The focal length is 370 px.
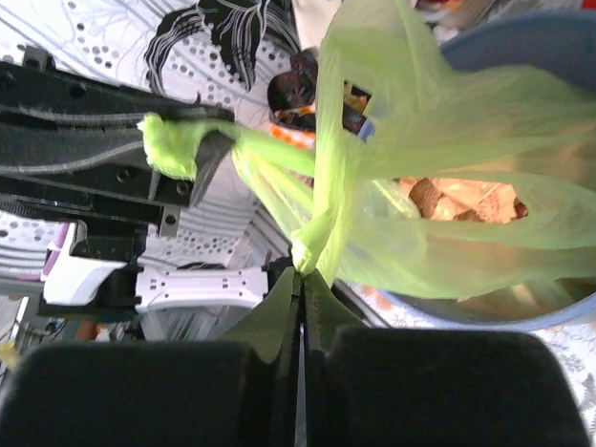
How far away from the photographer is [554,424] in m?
0.03

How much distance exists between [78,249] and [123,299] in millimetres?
204

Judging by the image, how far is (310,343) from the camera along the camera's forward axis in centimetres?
7.6

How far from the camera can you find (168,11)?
650mm

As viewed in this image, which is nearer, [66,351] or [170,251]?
[66,351]

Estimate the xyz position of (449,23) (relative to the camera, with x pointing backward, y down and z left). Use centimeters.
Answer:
(-57.3, -31.1, -23.6)

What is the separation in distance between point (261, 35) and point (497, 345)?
83.0 centimetres

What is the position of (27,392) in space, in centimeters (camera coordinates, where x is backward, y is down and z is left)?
(-3.1, 1.4, 2.3)

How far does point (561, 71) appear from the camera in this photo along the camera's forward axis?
0.947ft

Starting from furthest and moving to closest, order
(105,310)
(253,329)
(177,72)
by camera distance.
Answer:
(177,72), (105,310), (253,329)

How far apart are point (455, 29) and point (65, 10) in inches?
24.05

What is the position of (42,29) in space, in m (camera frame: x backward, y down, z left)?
(-0.567, -0.298, 0.392)

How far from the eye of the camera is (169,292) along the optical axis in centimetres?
53.6

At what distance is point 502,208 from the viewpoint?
0.28 metres

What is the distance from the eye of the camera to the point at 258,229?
92.3cm

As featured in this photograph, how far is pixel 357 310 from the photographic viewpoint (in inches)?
24.36

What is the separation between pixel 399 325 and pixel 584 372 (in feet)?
0.73

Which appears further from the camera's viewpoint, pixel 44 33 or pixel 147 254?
pixel 147 254

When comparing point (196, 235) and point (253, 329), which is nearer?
point (253, 329)

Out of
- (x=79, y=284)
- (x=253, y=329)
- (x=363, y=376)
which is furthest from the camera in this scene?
(x=79, y=284)

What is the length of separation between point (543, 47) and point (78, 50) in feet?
2.14

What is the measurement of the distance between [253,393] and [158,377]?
16 mm

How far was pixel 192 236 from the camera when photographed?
89.1 cm
